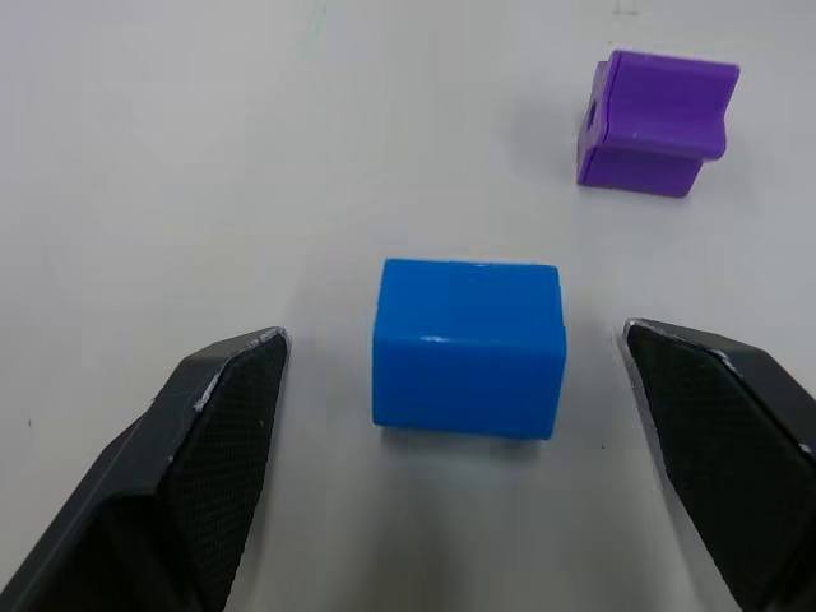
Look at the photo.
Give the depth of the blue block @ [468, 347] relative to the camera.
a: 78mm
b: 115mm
a
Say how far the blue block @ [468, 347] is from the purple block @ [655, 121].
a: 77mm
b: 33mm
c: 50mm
a
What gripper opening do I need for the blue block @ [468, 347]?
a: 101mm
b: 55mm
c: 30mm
c
